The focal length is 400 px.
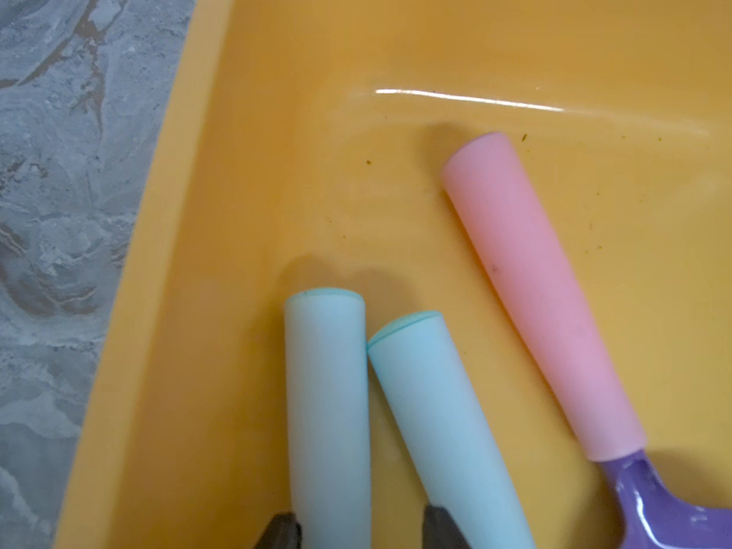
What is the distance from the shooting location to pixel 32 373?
0.12m

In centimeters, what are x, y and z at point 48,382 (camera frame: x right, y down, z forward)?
(-10.3, 3.3, 12.4)

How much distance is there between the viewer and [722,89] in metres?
0.14

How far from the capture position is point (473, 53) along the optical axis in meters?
0.13

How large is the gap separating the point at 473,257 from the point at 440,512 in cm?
7.4

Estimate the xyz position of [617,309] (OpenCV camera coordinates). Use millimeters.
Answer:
(84, 11, 134)

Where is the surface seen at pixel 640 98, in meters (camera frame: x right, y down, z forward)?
(0.096, -0.057, 0.145)

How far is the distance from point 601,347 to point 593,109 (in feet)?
0.28

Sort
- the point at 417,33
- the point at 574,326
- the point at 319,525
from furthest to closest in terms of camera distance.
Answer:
the point at 417,33 → the point at 574,326 → the point at 319,525

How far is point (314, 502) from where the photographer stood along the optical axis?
0.284ft

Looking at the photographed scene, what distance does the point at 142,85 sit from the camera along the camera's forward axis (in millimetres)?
162

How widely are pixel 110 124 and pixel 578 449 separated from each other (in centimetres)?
19.5

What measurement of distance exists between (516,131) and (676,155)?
0.06 m

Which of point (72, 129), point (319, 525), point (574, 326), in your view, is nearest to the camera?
point (319, 525)

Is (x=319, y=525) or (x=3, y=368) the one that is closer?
(x=319, y=525)

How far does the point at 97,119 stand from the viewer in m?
0.15

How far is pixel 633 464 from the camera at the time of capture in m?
0.10

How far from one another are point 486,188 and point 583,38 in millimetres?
60

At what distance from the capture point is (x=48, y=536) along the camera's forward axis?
0.11m

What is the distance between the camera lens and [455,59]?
0.444ft

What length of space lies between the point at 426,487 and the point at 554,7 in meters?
0.13

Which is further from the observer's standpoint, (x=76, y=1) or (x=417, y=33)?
(x=76, y=1)

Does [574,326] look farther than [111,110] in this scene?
No
